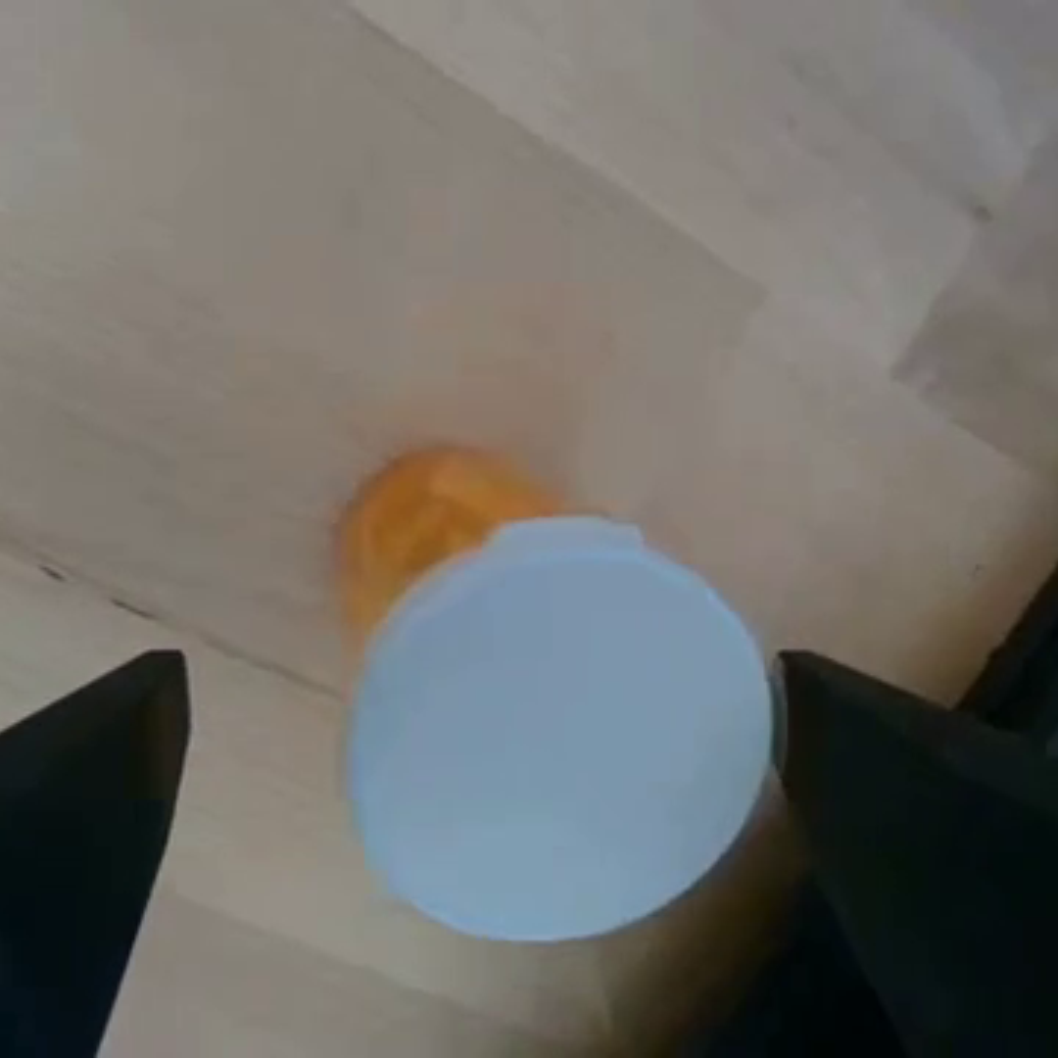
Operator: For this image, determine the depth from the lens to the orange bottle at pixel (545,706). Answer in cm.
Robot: It's 9.6 cm away.
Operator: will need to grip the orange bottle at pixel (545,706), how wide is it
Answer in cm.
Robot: Approximately 4.2 cm.
